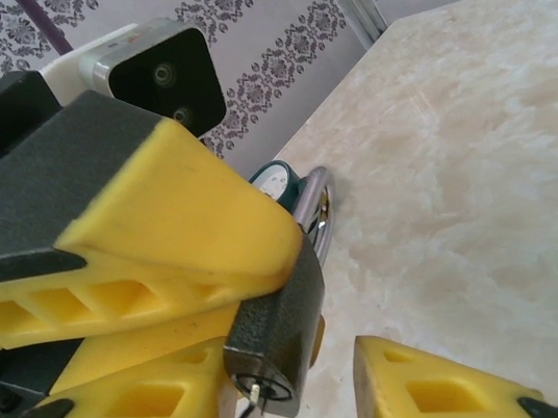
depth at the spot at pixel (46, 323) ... 0.08 m
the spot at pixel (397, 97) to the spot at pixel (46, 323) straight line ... 0.48 m
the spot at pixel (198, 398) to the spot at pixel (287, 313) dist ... 0.02 m
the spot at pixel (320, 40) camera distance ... 0.70 m
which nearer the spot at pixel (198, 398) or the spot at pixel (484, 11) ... the spot at pixel (198, 398)
